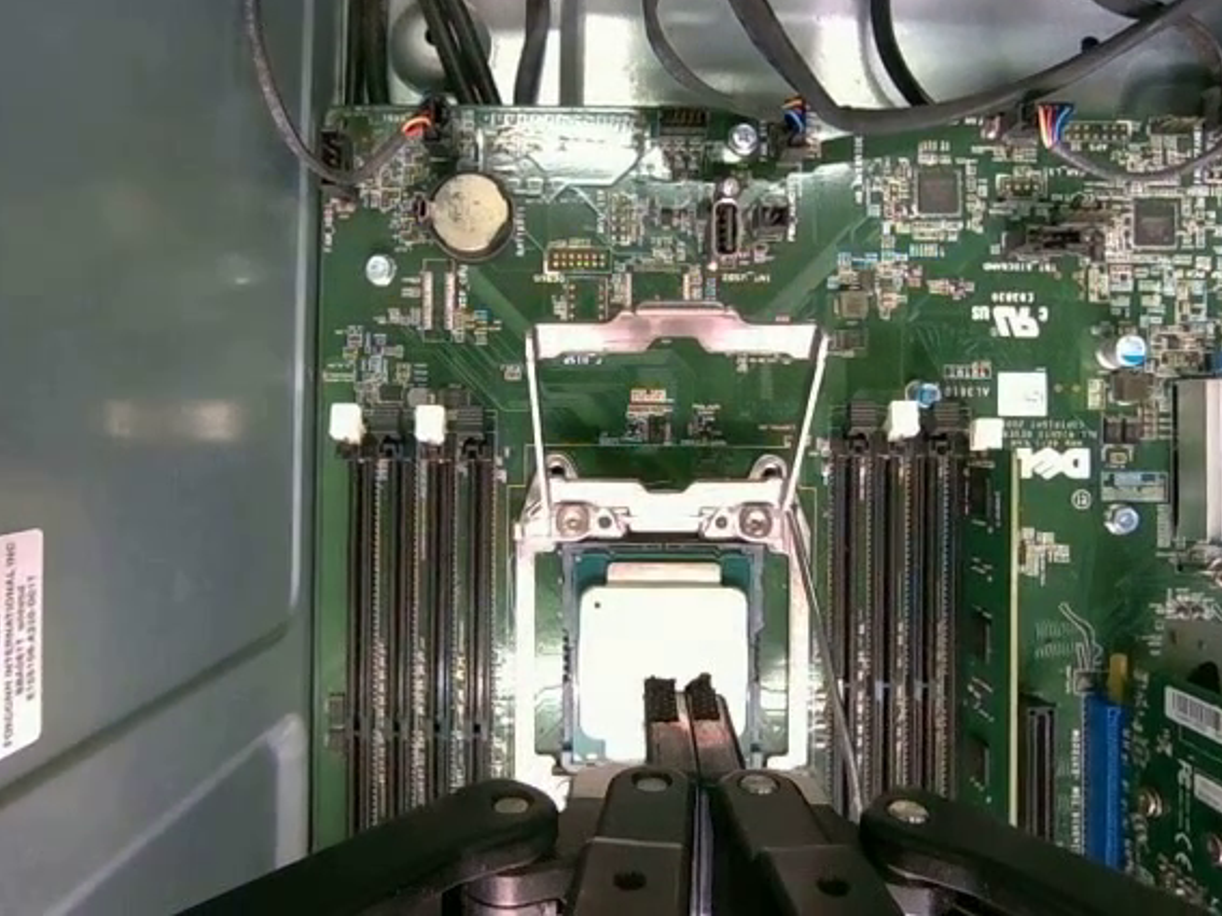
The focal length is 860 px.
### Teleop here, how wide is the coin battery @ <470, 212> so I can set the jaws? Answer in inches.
approx. 0.9 inches

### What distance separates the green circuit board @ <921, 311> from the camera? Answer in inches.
approx. 9.0 inches

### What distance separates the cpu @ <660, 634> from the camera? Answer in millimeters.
approx. 218 millimeters

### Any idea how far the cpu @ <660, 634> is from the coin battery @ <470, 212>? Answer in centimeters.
approx. 12.0 centimeters

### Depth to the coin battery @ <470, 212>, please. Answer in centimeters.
approx. 22.2 centimeters

